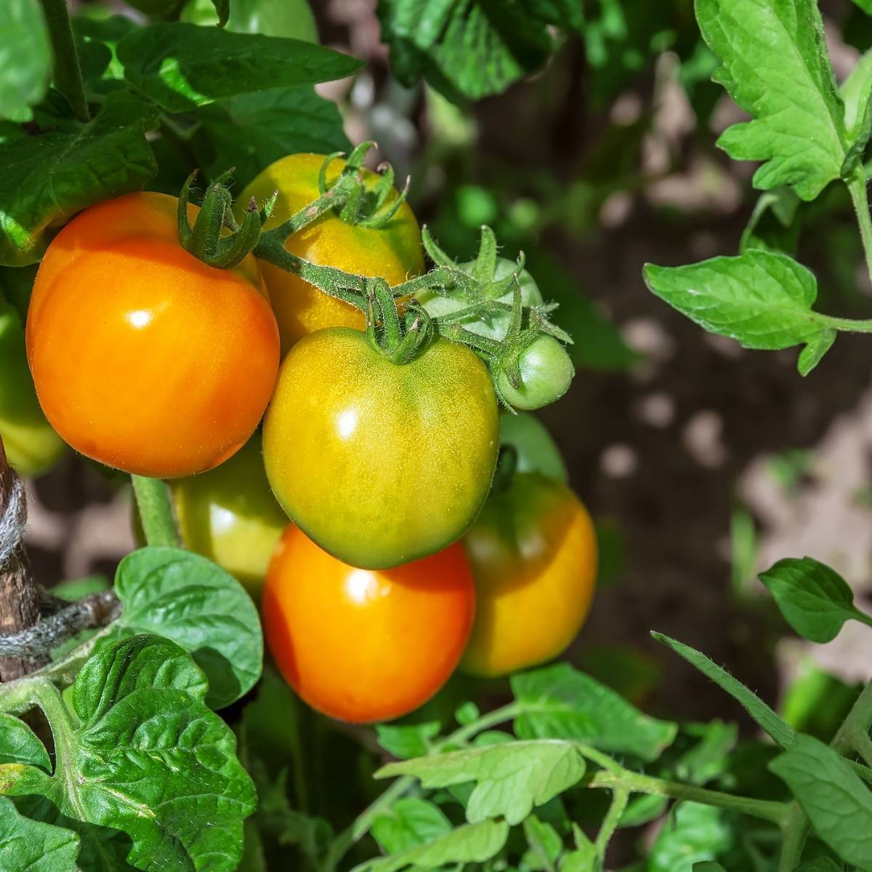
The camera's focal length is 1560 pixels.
### I'd like to know the width of the tomato at (147, 341). [centimetres] Just the number.
5.7

### I'd like to know the width of the yellow tomato at (328, 247). [centimetres] Just the number.
4.6

### I'd like to know the width of the green tomato at (380, 445). [centimetres] Just the number.
5.5

### Tell me how long the cluster of tomatoes is, end to end. [centimetres] Just the number.
15.1

